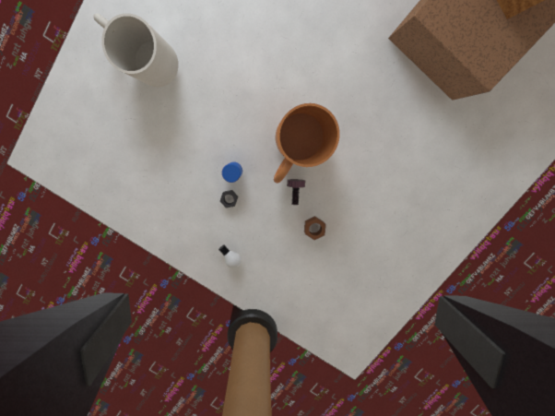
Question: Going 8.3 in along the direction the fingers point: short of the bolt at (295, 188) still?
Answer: Yes

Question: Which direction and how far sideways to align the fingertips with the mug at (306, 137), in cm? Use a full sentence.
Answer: The left-right offset of the mug at (306, 137) with respect to the end effector is 6.6 cm to the right.

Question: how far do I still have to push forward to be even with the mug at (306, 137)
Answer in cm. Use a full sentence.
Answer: The along-axis distance from the fingertips to the mug at (306, 137) works out to 37.5 cm.

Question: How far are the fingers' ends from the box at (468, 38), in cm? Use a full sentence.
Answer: Right now, the box at (468, 38) is 42.2 cm from the gripper tips.

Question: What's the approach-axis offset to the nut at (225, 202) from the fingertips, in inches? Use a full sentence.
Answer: The axial distance from the jaws to the nut at (225, 202) is 14.5 in.

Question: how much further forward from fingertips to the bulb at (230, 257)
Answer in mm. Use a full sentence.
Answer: Moving straight along its axis, the tool tip reaches the level of the bulb at (230, 257) after 351 mm.

